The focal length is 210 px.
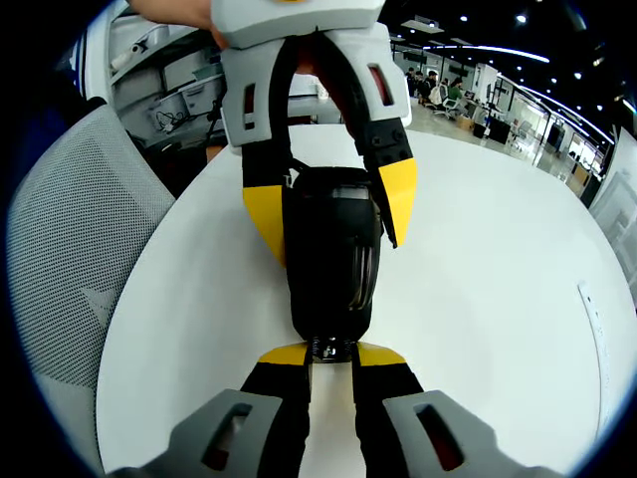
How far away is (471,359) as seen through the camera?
0.107 metres

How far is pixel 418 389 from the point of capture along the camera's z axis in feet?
0.198

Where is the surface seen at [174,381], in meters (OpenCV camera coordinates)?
(-0.108, 0.098, 0.097)

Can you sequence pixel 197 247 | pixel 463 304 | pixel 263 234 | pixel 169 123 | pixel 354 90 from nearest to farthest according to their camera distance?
pixel 354 90 → pixel 263 234 → pixel 463 304 → pixel 197 247 → pixel 169 123

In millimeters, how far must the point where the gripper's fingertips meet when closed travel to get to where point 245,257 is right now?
102

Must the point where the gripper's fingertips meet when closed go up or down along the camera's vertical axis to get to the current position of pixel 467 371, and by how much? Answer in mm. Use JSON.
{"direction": "down", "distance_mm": 26}

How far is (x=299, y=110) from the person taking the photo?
0.793 meters

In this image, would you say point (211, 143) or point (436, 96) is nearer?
point (211, 143)

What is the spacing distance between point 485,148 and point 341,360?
60.4 cm

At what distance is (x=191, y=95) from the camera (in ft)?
2.868

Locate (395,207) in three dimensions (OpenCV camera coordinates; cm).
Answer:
(3.6, -1.9, 10.4)

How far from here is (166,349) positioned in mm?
113

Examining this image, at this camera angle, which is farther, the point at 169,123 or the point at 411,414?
the point at 169,123

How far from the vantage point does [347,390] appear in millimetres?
104

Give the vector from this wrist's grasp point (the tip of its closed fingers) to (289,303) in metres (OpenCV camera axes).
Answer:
(-0.031, -0.020, 0.020)

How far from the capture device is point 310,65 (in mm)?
92

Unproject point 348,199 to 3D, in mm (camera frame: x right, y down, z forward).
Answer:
(10, -20, 92)

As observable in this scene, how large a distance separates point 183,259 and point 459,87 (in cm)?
602.6

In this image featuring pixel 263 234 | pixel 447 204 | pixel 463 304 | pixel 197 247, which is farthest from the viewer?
pixel 447 204

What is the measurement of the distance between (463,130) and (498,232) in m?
4.514

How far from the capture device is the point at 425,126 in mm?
2936

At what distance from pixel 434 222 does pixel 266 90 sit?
0.194 metres

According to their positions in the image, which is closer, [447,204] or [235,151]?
[235,151]

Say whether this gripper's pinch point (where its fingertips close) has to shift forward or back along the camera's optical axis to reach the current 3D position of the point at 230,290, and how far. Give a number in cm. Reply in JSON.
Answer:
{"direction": "forward", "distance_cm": 2.6}

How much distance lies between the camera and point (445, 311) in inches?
5.34

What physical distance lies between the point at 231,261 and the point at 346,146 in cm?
26.7
